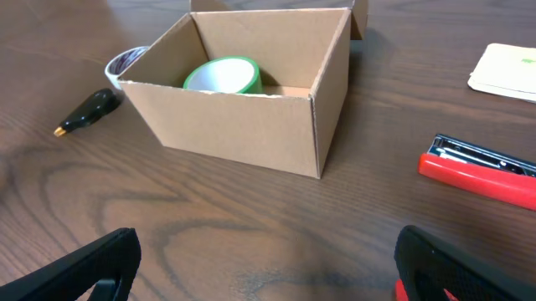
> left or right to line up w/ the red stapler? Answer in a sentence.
That's right.
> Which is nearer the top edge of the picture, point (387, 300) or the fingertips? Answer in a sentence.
The fingertips are closer to the top edge than point (387, 300).
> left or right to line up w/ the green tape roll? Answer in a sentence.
That's left.
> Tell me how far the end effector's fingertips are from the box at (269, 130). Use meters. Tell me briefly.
My estimate: 0.136 m.
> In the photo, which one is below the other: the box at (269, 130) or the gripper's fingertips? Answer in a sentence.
The gripper's fingertips appear below the box at (269, 130) in the photo.
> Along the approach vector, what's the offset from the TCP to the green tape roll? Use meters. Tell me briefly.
About 0.267 m.
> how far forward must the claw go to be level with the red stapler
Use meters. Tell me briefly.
0.122 m more.
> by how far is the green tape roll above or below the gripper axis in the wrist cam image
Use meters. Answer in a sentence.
You need 0.016 m up.
